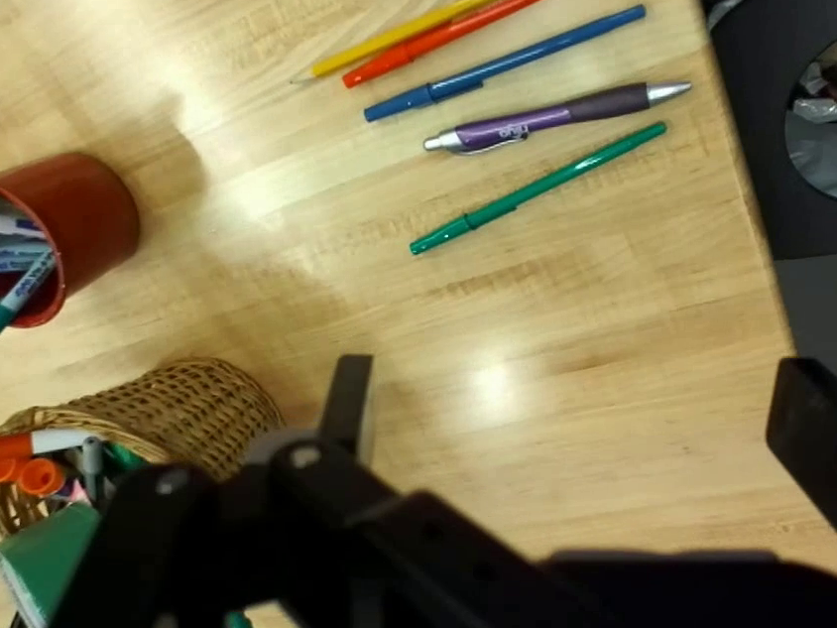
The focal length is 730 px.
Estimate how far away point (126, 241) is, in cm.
45.7
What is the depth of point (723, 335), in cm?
40.9
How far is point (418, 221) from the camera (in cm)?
42.2
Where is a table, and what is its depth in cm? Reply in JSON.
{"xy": [559, 343], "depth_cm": 43.6}
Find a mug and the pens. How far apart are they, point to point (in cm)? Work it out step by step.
Mug: pixel (87, 214), depth ≈ 42.1 cm
Pens: pixel (544, 122), depth ≈ 37.0 cm
Offset in the image plane ≈ 26.1 cm
Depth offset = 42.1 - 37.0 = 5.1 cm
Total distance = sqrt(offset in the image plane^2 + depth offset^2) = sqrt(26.1^2 + 5.1^2) = 26.6 cm
